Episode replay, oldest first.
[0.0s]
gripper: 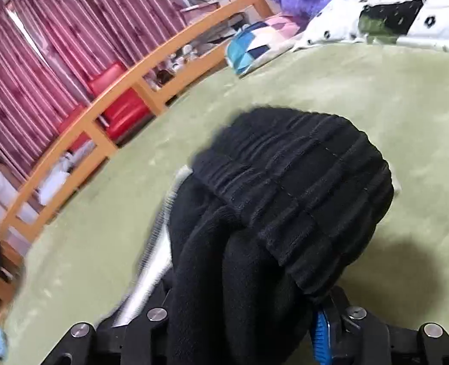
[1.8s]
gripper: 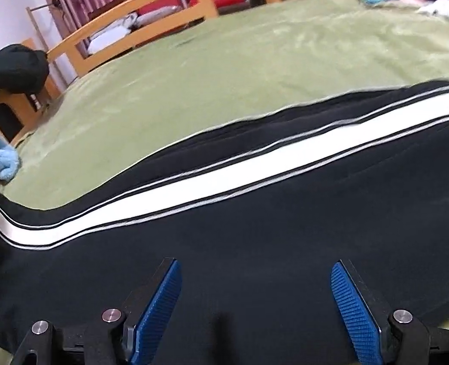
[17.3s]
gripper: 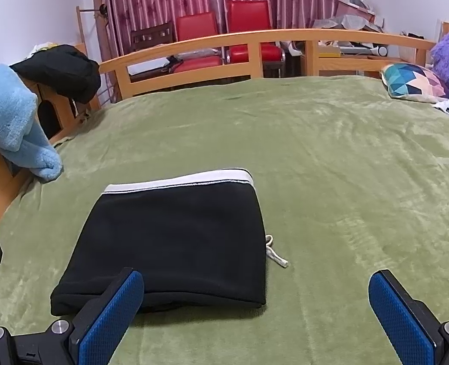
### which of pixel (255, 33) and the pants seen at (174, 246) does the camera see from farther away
pixel (255, 33)

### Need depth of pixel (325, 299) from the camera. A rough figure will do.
12 inches

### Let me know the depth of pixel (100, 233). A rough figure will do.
17 inches

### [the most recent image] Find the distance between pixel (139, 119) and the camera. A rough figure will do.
41 inches

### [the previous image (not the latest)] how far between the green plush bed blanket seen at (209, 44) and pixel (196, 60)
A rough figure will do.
5 inches

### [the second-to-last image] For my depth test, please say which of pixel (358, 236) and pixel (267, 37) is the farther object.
pixel (267, 37)

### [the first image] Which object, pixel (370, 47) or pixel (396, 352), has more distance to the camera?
pixel (370, 47)

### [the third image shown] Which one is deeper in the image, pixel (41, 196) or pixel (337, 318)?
pixel (41, 196)

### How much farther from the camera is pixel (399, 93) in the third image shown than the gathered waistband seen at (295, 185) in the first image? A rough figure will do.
32 inches

